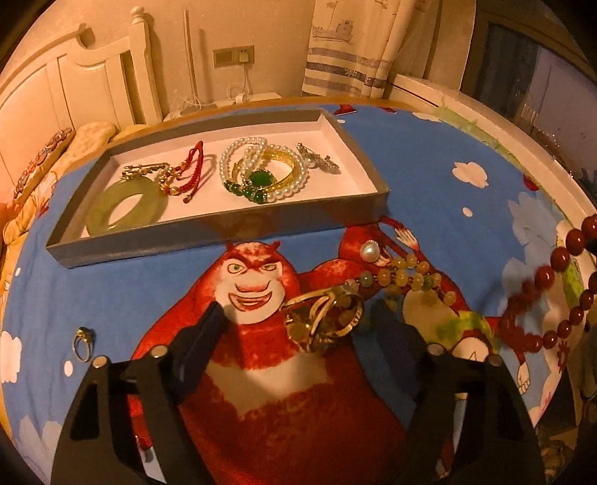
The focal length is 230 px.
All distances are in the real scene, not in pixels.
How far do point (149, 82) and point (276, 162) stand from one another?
89.5 centimetres

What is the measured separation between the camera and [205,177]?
200mm

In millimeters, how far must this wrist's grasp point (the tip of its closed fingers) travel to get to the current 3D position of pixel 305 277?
19

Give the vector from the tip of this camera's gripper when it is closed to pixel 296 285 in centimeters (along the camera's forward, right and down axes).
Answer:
(0.7, 0.0, -1.1)

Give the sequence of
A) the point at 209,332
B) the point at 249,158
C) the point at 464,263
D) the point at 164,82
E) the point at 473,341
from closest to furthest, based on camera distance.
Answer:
1. the point at 209,332
2. the point at 473,341
3. the point at 464,263
4. the point at 249,158
5. the point at 164,82

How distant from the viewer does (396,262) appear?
146 mm

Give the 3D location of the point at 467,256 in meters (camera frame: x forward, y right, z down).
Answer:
(0.156, 0.143, 0.010)

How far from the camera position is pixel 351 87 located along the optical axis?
0.648 m

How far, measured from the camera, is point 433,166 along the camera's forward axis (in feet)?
0.790

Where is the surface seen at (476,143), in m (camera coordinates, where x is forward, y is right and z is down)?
(0.320, 0.355, -0.202)

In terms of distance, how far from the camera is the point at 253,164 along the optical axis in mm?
194

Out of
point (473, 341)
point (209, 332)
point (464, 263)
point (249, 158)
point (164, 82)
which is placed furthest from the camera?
point (164, 82)

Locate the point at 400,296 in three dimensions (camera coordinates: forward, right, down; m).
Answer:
(0.134, 0.066, 0.033)

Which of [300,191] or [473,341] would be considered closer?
[473,341]

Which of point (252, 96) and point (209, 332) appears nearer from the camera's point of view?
point (209, 332)

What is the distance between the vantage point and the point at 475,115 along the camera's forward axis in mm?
309

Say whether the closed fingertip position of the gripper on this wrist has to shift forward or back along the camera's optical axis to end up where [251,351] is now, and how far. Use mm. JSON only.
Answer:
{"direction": "back", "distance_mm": 20}

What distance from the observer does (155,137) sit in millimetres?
222

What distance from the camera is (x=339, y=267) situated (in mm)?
147

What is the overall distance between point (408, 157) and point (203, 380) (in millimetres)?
297

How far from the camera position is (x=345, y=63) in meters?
0.588

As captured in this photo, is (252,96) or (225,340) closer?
(225,340)

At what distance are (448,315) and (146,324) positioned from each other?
0.636ft

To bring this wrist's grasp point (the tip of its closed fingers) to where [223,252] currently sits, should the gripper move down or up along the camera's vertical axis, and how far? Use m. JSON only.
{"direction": "up", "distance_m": 0.030}

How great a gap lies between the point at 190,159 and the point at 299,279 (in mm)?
168

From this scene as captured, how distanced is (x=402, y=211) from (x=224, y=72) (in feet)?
3.270

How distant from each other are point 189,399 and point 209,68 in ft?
3.545
